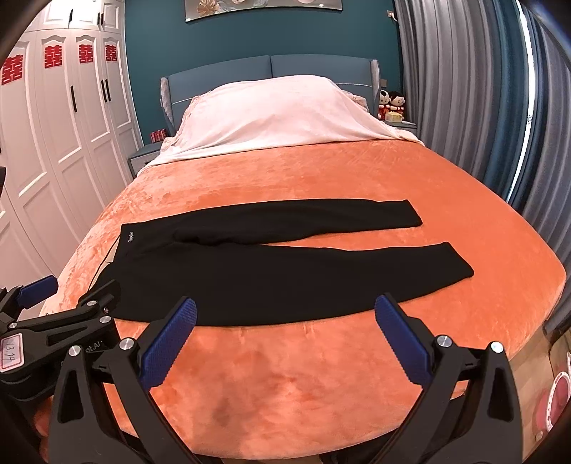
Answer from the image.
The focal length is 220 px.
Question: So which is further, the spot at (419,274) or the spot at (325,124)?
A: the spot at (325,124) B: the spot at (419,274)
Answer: A

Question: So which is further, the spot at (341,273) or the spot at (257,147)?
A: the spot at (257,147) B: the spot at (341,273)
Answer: A

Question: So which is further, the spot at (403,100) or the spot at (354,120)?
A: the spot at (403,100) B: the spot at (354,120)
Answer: A

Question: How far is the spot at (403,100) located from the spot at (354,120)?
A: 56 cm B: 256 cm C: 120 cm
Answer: C

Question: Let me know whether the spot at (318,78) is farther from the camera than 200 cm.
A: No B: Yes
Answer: A

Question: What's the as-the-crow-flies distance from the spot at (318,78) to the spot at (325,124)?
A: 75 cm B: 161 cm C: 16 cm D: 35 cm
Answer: D

